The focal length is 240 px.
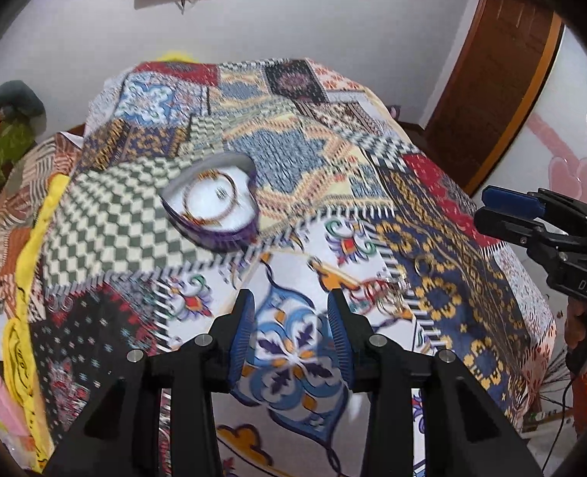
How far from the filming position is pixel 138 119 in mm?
334

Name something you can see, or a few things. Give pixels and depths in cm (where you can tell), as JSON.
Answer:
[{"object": "yellow cloth", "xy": [28, 261]}, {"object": "purple heart-shaped box", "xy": [214, 214], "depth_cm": 20.6}, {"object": "wooden door", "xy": [494, 85]}, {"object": "patchwork bedspread", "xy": [329, 173], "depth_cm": 25.5}]

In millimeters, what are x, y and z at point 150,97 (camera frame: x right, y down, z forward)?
(-298, -294, 361)

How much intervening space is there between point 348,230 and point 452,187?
25.1 centimetres

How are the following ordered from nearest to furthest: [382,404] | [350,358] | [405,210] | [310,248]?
[382,404]
[350,358]
[310,248]
[405,210]

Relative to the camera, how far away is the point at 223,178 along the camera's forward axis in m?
0.223

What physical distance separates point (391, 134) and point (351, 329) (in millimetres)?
554

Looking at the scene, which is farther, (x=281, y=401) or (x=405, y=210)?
(x=405, y=210)

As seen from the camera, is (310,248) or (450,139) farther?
(450,139)

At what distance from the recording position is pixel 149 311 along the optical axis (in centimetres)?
16.5

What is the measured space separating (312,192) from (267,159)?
0.252ft

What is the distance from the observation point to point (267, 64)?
602 mm

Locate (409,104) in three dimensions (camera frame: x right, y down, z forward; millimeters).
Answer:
(1017, -1163, 1638)

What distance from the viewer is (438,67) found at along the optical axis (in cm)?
131.4

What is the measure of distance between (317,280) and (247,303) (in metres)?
0.072

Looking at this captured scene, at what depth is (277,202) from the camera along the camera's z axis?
24.6 centimetres

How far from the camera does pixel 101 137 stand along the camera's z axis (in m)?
0.298

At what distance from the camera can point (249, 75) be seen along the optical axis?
58.2cm
